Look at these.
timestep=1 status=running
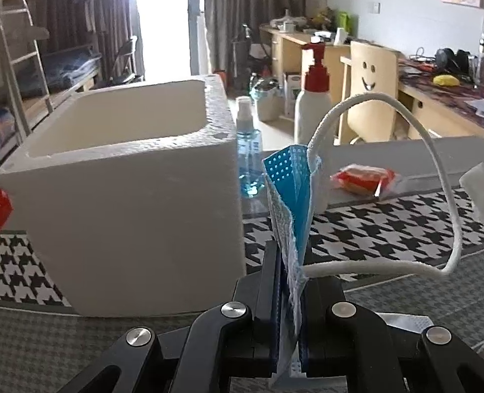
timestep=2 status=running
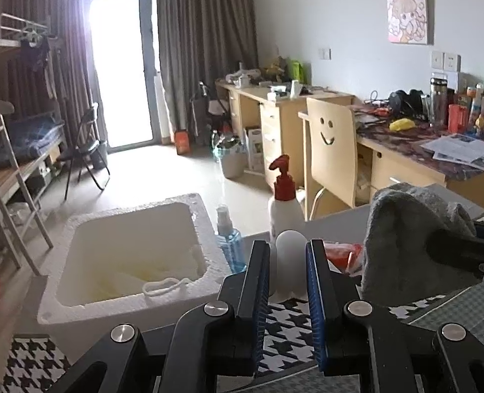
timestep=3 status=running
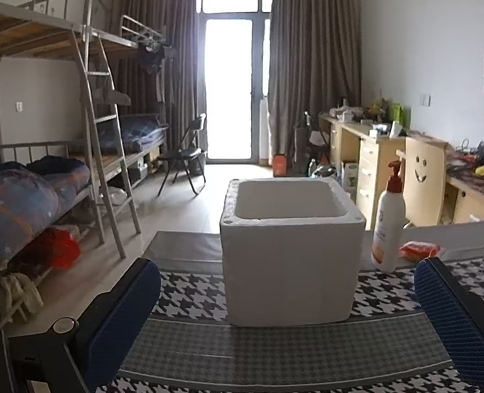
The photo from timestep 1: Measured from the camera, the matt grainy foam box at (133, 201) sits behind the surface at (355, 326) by 0.109 m.
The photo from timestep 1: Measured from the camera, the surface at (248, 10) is 3.041 m away.
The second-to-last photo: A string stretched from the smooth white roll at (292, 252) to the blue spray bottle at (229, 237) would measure 0.286 m.
